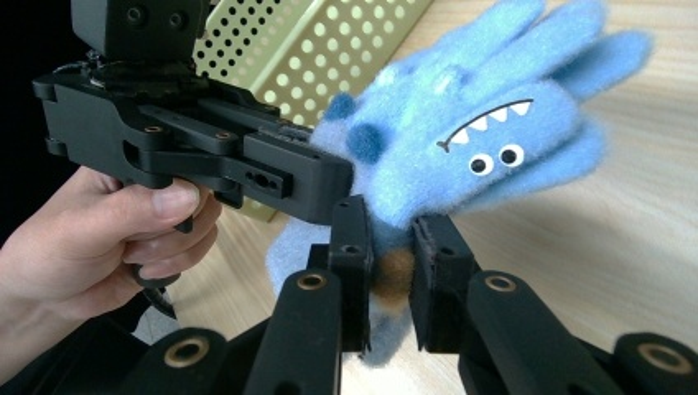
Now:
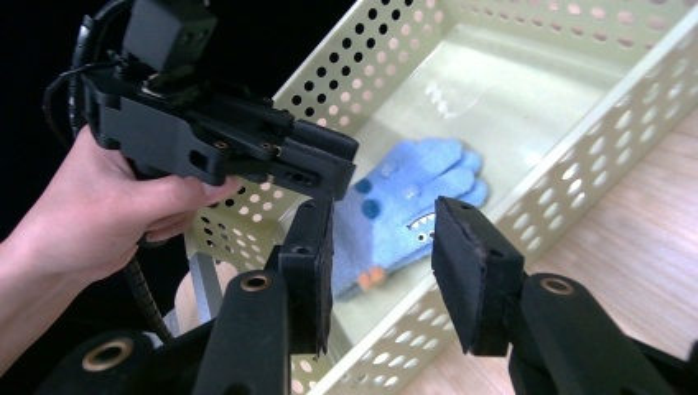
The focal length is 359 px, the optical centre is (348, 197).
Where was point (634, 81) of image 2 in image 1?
out of view
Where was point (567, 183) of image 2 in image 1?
[357, 21]
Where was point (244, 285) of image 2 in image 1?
on the gripper
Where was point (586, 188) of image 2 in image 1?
[379, 31]
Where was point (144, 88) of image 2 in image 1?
moved
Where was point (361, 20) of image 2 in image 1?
out of view
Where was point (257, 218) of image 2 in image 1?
hidden
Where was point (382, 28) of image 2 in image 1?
out of view
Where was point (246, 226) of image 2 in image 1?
hidden
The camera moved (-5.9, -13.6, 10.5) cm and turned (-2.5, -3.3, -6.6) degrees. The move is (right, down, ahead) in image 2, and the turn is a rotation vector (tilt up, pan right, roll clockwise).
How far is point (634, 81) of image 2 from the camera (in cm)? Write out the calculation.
In image 1: out of view, so can't triangulate
Depth: about 12.8 cm
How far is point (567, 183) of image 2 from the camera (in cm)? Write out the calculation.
In image 1: (357, 21)
Lens distortion: small
Corrected for the turn = (357, 21) rotated by (2.5, 3.3, 6.6) degrees = (400, 4)
Disparity in y = 4 - 183 = -179 px
Pixels from centre = 4 - 197 = -193 px
Depth = (focal length * move down - pixels from centre * move ahead) / disparity = (359 * (-13.6) - (-193) * 10.5) / (-179) = (-4882.4 - (-2026.5)) / (-179) = -2855.9 / (-179) = 16.0 cm
